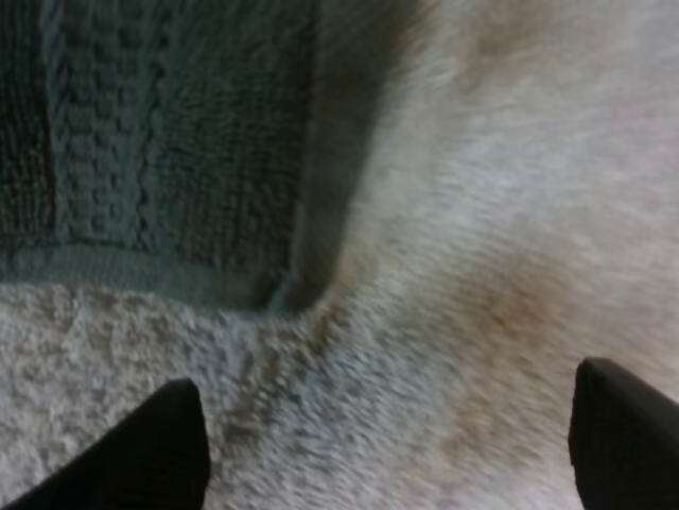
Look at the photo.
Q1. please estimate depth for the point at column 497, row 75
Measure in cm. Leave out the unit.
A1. 12.3

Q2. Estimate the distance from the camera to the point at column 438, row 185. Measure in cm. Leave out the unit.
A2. 12.6

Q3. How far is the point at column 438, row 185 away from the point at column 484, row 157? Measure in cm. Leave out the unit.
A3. 1.0

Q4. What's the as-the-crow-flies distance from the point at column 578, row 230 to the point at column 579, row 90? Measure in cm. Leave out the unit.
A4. 2.7

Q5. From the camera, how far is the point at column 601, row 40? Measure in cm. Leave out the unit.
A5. 12.2

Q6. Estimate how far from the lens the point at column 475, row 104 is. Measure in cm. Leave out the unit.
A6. 12.4

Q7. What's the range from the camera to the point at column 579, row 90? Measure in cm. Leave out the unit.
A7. 12.4

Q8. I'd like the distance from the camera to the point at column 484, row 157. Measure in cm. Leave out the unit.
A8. 12.6

